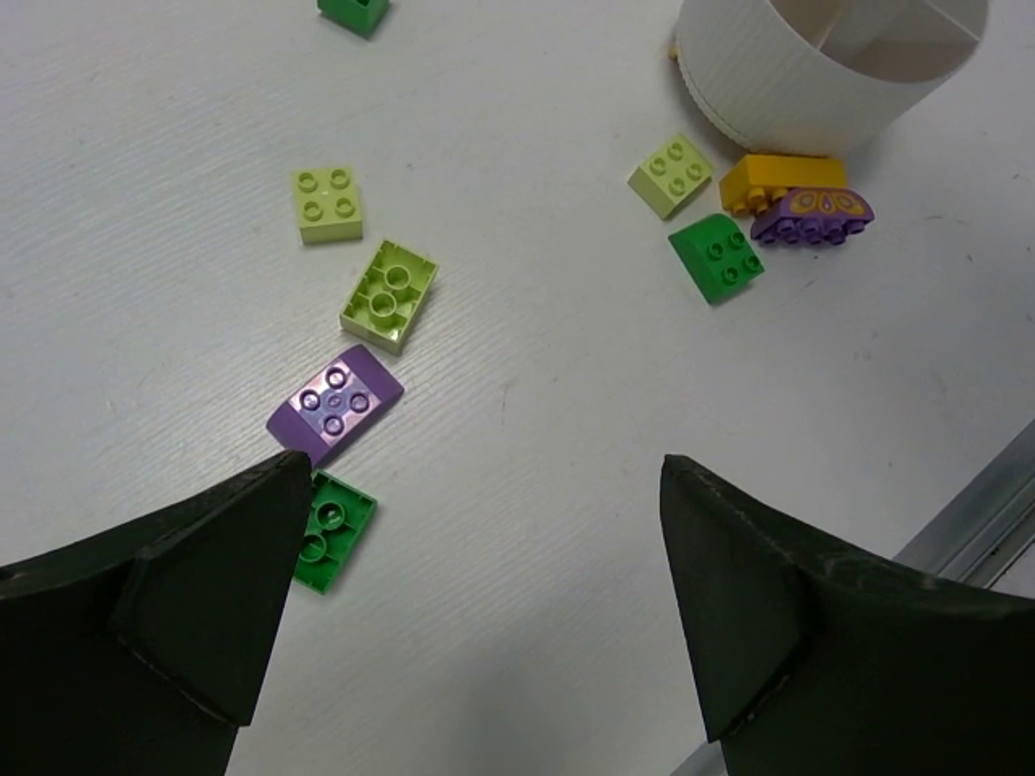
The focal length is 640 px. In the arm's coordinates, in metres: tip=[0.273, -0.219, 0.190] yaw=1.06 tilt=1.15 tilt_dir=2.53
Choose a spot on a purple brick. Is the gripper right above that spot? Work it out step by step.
Purple brick: at (343, 400)
Where the gripper would land: (419, 516)
Gap right in the image ≈ -0.040 m
Gap up in the image ≈ 0.052 m
Image right, in the arm's axes = (cos(yaw), sin(yaw)) = (cos(1.06), sin(1.06)) = (0.489, 0.872)
Image up, in the arm's axes = (-sin(yaw), cos(yaw)) = (-0.872, 0.489)
Move = gap right × image right + gap up × image up = -0.040 × (0.489, 0.872) + 0.052 × (-0.872, 0.489) = (-0.065, -0.009) m
Goal = tip + move = (0.273, -0.219) + (-0.065, -0.009) = (0.208, -0.228) m
Length of the move = √((-0.065)² + (-0.009)²) = 0.066 m
Lined up (within 0.02 m)? 0.066 ≥ 0.02, so no
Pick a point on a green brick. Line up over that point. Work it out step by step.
Green brick: at (713, 249)
Where the gripper would land: (419, 516)
Gap right in the image ≈ 0.160 m
Gap up in the image ≈ 0.150 m
Image right, in the arm's axes = (cos(yaw), sin(yaw)) = (cos(1.06), sin(1.06)) = (0.489, 0.872)
Image up, in the arm's axes = (-sin(yaw), cos(yaw)) = (-0.872, 0.489)
Move = gap right × image right + gap up × image up = 0.160 × (0.489, 0.872) + 0.150 × (-0.872, 0.489) = (-0.053, 0.213) m
Goal = tip + move = (0.273, -0.219) + (-0.053, 0.213) = (0.220, -0.006) m
Length of the move = √((-0.053)² + 0.213²) = 0.219 m
Lined up before the move (within 0.02 m)? 0.219 ≥ 0.02, so no
